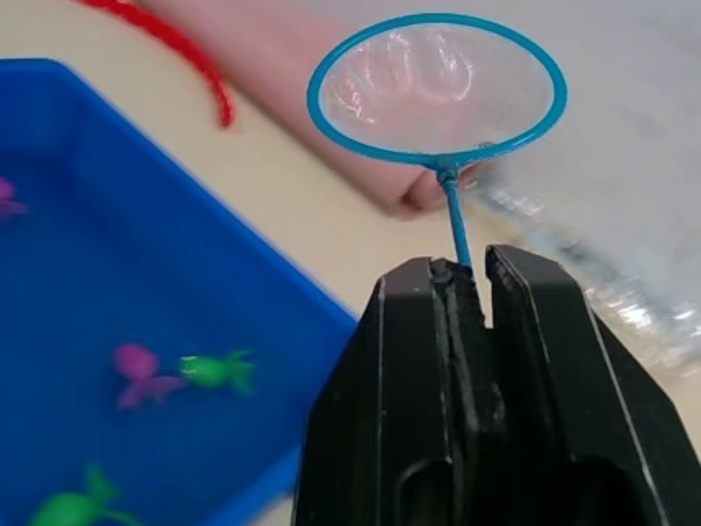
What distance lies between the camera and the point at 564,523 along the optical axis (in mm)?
58

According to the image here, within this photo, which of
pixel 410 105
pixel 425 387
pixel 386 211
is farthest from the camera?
pixel 386 211

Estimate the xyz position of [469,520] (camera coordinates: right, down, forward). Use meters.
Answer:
(0.012, 0.026, 0.063)

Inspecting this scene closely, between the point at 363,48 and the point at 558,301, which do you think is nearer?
the point at 558,301

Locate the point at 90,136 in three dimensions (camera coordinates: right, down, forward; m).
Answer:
(-0.151, -0.074, 0.395)

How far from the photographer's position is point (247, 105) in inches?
26.44

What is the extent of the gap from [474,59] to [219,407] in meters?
0.226

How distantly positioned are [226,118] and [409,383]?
0.592 metres

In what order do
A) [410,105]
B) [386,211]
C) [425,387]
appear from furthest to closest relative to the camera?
1. [386,211]
2. [410,105]
3. [425,387]

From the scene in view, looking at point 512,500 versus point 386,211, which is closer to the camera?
point 512,500

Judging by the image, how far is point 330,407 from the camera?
66 mm

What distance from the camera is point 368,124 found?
0.190 metres

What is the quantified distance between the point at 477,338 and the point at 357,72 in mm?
143

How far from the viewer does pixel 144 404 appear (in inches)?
12.79

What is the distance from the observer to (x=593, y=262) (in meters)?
0.721

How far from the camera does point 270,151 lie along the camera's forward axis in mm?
621

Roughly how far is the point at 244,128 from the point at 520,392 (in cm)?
59.8

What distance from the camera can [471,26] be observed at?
0.197m

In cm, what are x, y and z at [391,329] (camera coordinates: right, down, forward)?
(0.4, 0.7, 6.8)

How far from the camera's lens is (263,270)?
0.363 metres

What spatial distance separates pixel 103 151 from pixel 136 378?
143mm
